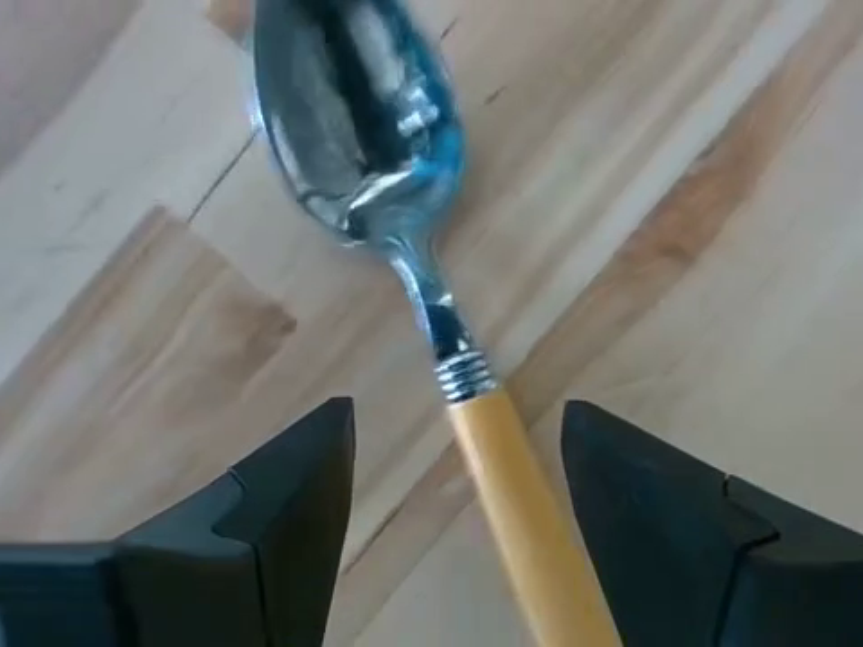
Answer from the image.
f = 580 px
Is the spoon @ (x=358, y=115) within a radius of 0.03 m around the gripper fingertips? Answer yes or no. -> No
Estimate the camera's range to the pale wooden handle @ (x=545, y=559). -> 0.120 m
Which way and how far, horizontally and vertically, to line the fingers up with the pale wooden handle @ (x=545, y=559)? -> 0.017 m to the right; 0.031 m down
